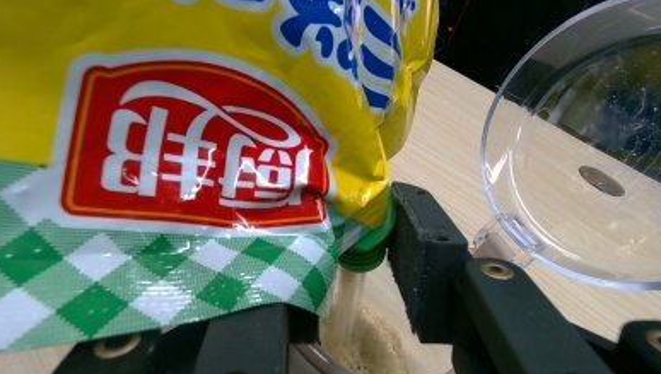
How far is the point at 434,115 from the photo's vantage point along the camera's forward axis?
42.4 centimetres

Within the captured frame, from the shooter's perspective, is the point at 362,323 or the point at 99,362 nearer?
the point at 99,362

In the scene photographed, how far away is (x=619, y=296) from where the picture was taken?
279mm

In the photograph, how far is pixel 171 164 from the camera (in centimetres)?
6.5

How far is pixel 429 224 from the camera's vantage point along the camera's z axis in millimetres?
83

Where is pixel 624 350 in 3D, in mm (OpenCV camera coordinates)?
(48, 27, 61)

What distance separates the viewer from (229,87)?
0.220 ft

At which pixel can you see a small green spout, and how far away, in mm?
[369,245], 91 mm

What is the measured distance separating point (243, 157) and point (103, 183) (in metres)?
0.02

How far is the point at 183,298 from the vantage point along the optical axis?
2.43 inches

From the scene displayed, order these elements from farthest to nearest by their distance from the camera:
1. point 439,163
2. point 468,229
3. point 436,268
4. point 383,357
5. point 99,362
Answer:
point 439,163
point 468,229
point 383,357
point 436,268
point 99,362

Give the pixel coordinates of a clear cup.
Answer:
[364, 361]

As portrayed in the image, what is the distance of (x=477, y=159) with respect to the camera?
375 mm

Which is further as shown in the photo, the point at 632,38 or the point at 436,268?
the point at 632,38

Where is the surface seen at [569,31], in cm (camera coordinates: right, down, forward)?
(7.1, -4.6, 11.2)

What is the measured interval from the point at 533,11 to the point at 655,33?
2.00 metres

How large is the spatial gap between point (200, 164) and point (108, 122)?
0.02m

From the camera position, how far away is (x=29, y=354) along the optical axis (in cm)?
15.5

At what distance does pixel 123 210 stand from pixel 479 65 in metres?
2.22
